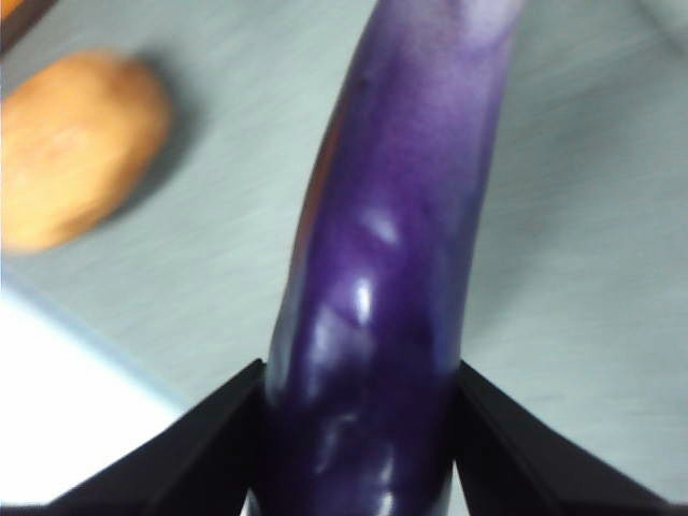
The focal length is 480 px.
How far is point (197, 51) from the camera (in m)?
0.242
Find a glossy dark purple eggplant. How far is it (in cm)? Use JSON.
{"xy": [376, 281], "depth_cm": 8.2}
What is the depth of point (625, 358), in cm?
28.7
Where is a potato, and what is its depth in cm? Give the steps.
Location: (75, 145)
Endpoints: (86, 51), (86, 231)
Size in the image = 231 - 51 = 180 px
Real size ≈ 7.7 cm
Distance from the camera = focal length · real size / size in the image = 480 · 7.7 / 180 = 20.5 cm
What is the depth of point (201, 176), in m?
0.251
